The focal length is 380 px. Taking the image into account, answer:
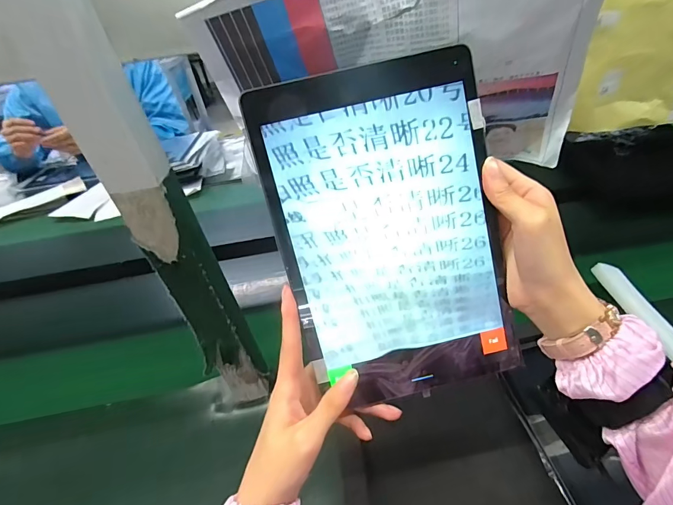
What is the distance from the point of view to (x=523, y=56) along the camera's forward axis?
28.5cm

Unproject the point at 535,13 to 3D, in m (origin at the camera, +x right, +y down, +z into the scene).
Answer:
(0.144, -0.173, 0.260)

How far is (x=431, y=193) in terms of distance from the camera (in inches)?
11.01

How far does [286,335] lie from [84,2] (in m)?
0.27

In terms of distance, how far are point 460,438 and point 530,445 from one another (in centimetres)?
7.5

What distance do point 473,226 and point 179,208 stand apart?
0.835 ft

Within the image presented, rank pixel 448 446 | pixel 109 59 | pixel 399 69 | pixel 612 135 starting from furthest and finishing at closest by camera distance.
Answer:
pixel 612 135, pixel 448 446, pixel 109 59, pixel 399 69

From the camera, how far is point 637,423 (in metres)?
0.24

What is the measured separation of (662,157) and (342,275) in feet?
3.04

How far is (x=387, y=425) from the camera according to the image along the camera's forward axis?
0.43 meters

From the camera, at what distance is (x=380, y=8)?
285 mm

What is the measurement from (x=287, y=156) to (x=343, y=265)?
91 mm

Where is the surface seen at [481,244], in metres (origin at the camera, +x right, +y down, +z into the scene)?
(0.114, -0.006, 0.285)

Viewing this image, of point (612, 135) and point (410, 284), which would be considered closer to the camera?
point (410, 284)

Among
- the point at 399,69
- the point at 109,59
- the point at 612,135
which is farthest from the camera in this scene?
the point at 612,135

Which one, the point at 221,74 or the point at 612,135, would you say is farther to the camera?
the point at 612,135

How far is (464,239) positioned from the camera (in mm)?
285

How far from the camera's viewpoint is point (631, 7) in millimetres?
287

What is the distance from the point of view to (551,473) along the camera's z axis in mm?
363

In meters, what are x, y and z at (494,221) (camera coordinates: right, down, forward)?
(0.123, -0.024, 0.282)

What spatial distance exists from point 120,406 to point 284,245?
442mm

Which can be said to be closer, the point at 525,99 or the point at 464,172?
the point at 464,172

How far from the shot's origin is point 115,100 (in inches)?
11.58
